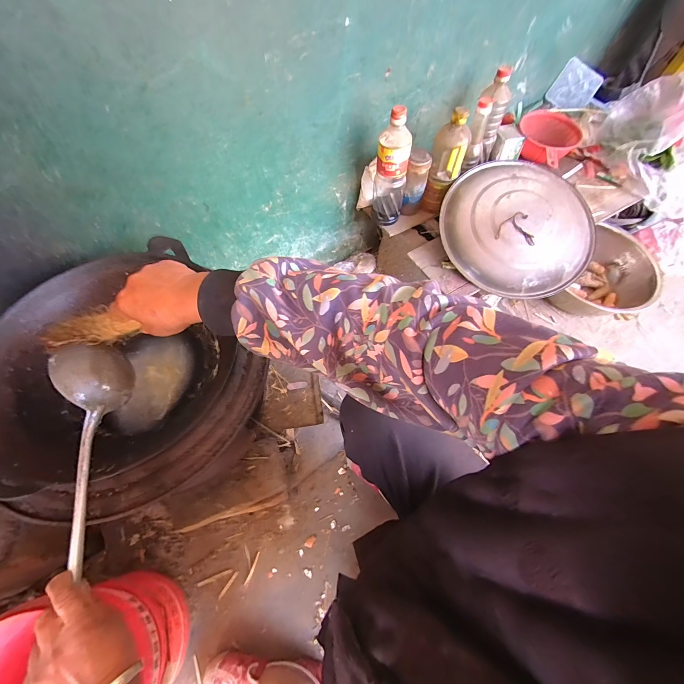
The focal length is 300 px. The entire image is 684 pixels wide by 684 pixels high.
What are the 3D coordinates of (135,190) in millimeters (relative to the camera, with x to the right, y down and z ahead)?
(-379, -278, 547)

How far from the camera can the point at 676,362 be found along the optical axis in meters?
0.81

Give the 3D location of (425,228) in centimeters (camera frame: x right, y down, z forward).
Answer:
(24.7, -33.4, 87.6)

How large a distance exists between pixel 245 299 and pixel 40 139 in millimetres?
462

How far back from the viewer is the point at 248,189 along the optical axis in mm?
664

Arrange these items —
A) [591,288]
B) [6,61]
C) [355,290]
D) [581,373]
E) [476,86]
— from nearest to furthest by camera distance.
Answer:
[581,373] < [355,290] < [6,61] < [476,86] < [591,288]

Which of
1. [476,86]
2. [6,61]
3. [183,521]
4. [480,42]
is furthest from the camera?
[476,86]

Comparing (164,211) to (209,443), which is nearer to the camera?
(209,443)

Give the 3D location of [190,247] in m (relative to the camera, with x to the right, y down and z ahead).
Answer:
(-0.353, -0.221, 0.696)

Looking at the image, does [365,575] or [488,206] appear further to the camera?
[488,206]

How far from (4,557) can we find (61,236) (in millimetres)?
558

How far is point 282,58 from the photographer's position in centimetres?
51.6

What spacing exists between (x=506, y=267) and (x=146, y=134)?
76.7 centimetres

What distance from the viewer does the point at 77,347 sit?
0.41 meters

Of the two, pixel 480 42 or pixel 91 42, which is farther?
pixel 480 42

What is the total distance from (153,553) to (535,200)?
118.7 cm

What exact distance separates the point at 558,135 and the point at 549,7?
1.011ft

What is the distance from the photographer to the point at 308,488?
73.1cm

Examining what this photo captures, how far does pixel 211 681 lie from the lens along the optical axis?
0.55 m

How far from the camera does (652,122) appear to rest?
31.17 inches

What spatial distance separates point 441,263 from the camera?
766mm

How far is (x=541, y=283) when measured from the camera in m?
0.70

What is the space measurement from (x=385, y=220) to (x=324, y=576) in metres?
0.88
